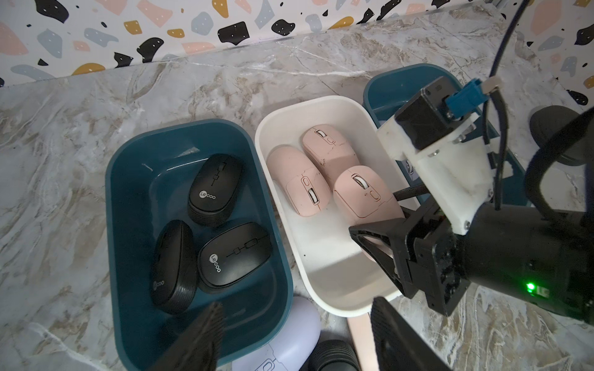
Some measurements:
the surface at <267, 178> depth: 9.6 in
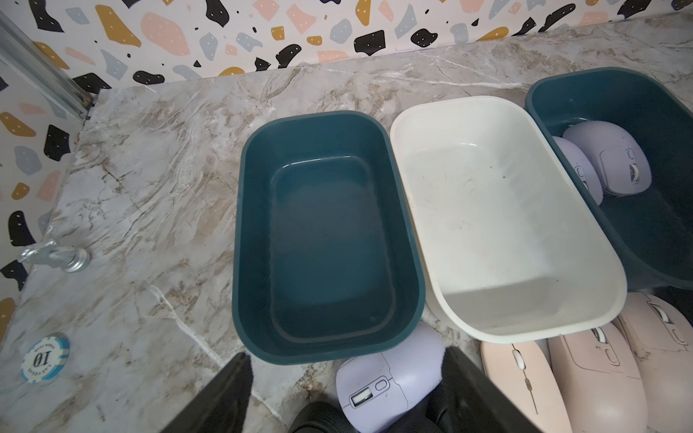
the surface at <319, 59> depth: 17.5 in
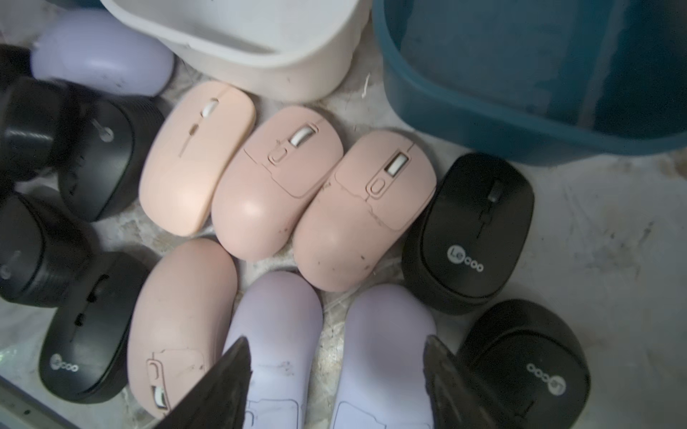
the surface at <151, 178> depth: 6.6 in
